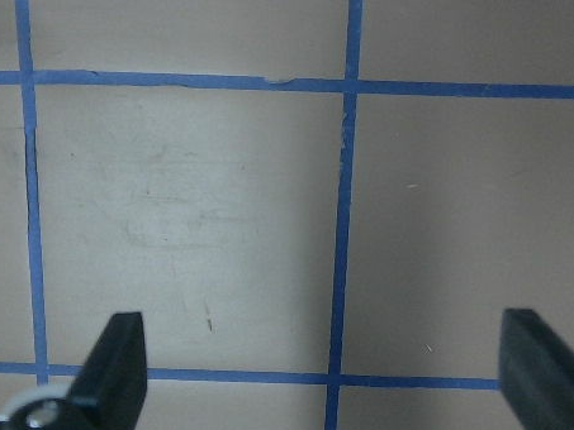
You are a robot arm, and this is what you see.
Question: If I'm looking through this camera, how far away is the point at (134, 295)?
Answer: 18.7 in.

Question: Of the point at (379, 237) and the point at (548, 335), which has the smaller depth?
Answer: The point at (548, 335).

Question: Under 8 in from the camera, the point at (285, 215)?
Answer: No.

